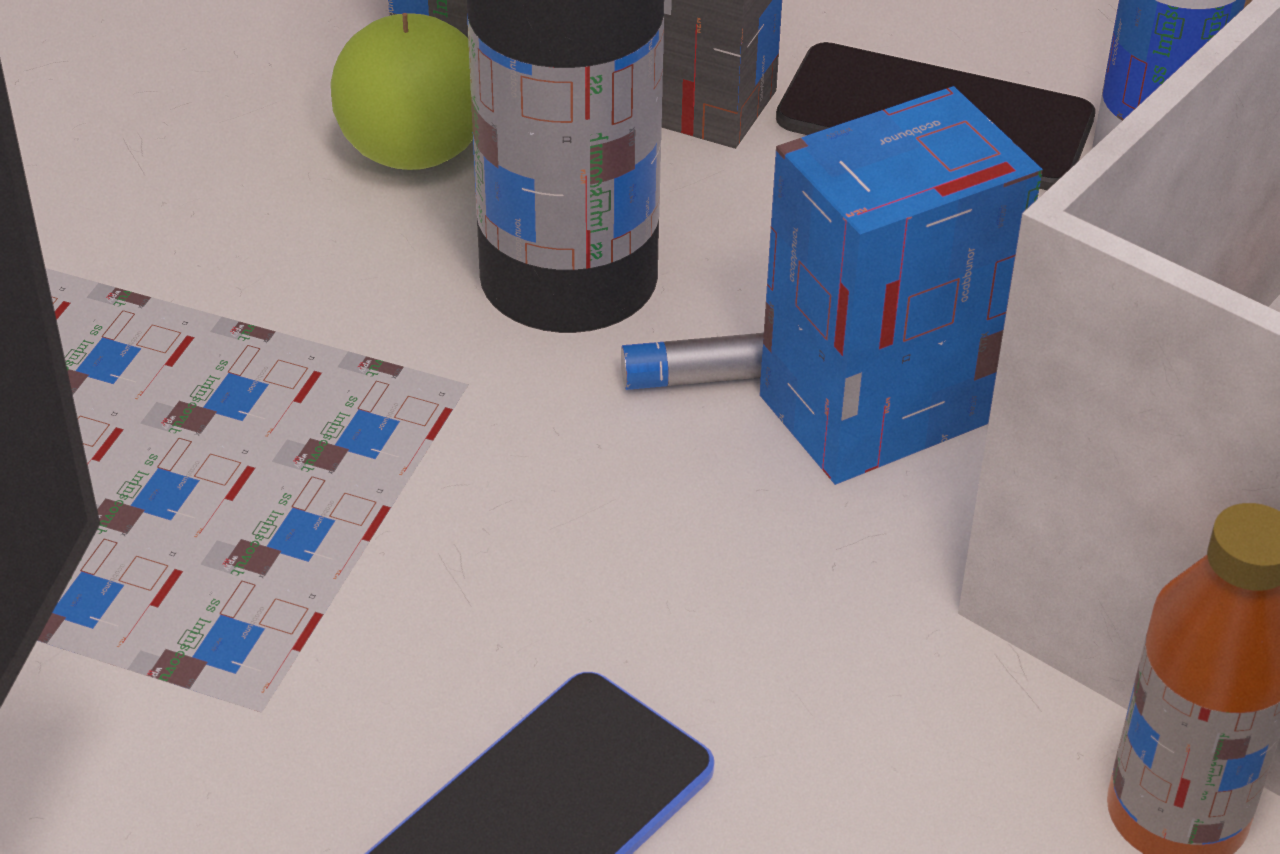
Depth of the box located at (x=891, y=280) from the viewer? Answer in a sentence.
From the lens, the box located at (x=891, y=280) is about 99.1 cm away.

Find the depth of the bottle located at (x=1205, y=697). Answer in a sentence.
Relative to the camera, the bottle located at (x=1205, y=697) sits at a depth of 85.1 cm.

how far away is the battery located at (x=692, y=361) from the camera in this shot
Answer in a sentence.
The battery located at (x=692, y=361) has a depth from the camera of 109.6 cm.

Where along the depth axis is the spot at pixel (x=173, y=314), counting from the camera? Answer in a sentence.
Seen from the camera, the spot at pixel (x=173, y=314) lies at a depth of 114.1 cm.

